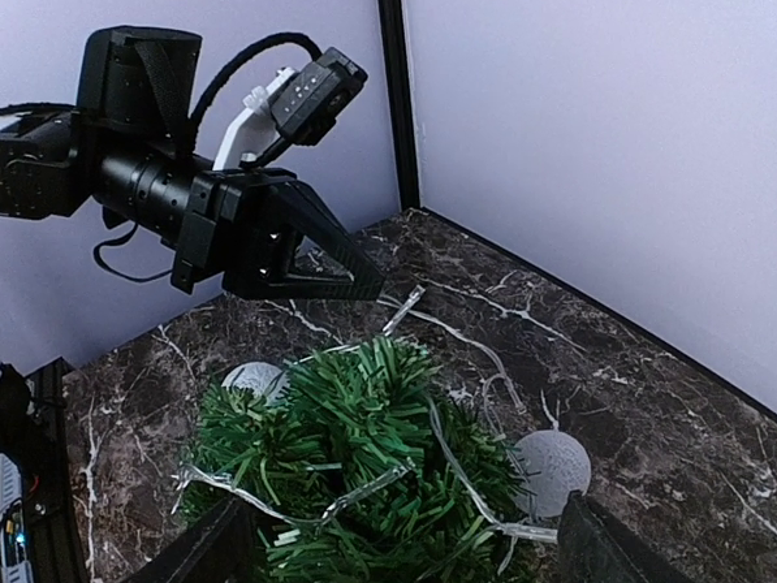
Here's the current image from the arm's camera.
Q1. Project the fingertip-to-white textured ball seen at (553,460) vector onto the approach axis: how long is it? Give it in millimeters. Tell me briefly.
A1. 94 millimeters ahead.

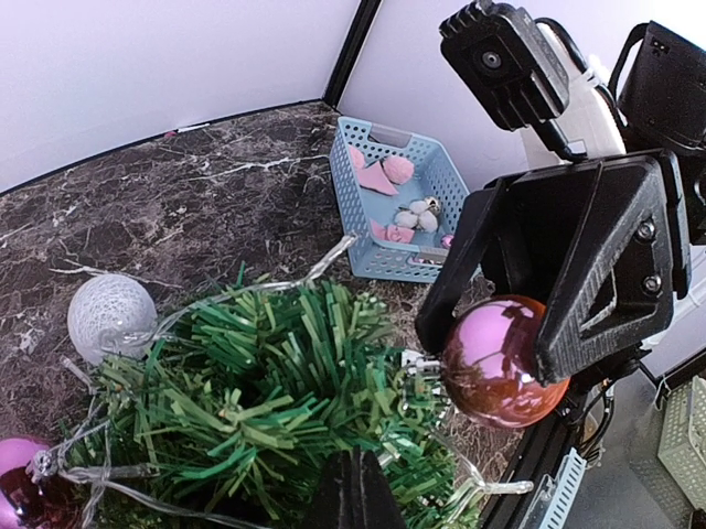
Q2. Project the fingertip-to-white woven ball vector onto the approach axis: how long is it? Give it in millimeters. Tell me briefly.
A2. 73 millimeters ahead.

